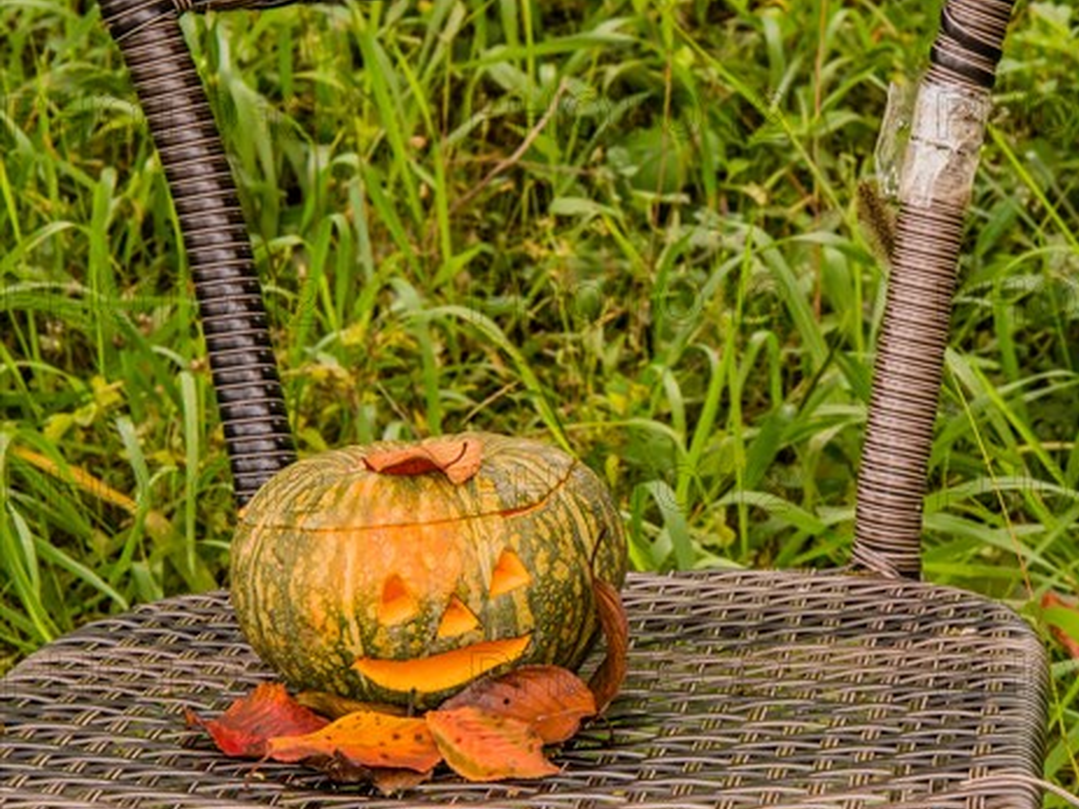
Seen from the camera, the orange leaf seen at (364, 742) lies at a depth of 146.1 centimetres.
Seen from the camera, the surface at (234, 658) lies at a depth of 162.2 centimetres.
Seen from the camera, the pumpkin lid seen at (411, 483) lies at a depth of 150.5 centimetres.
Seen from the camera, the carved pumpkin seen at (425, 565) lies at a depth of 147.9 centimetres.
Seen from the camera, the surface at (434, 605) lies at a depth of 148.1 centimetres.
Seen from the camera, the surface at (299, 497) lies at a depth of 152.1 centimetres.
